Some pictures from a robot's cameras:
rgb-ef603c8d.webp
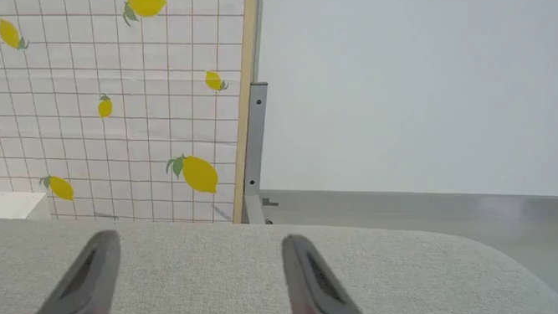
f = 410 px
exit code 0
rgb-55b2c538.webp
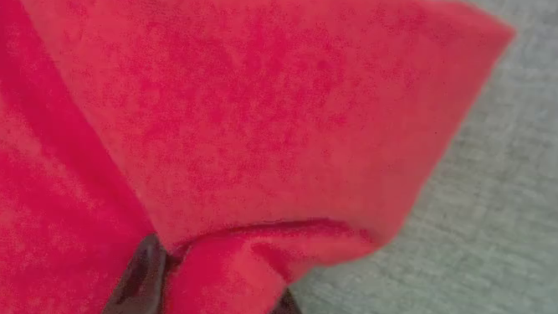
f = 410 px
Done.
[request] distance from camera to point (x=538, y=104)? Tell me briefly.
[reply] 8.7 centimeters, roughly.
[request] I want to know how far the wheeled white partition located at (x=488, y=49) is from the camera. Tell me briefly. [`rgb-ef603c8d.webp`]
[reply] Somewhere near 107.2 centimeters.
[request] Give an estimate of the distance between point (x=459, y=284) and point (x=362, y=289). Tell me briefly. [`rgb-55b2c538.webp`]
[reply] Close to 1.8 centimeters.
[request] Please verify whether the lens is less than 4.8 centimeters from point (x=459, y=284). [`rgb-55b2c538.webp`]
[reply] no
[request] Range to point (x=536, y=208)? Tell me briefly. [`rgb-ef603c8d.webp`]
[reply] 133.3 centimeters, roughly.
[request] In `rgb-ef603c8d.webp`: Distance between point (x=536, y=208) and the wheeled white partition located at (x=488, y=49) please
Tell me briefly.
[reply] Around 53.4 centimeters, point to point.
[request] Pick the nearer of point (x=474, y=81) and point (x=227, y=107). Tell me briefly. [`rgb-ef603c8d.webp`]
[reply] Closer: point (x=227, y=107)
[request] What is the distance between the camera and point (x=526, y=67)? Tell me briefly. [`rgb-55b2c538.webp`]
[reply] Depth: 8.8 centimeters.
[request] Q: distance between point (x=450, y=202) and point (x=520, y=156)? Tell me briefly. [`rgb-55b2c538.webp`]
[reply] My estimate is 1.4 centimeters.
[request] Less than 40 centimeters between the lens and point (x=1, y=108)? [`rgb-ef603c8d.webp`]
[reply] no
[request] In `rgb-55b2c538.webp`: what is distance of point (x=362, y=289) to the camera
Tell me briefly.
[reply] Roughly 8.9 centimeters from the viewpoint.
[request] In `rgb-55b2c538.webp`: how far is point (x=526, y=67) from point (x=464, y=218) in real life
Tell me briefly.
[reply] Close to 2.9 centimeters.
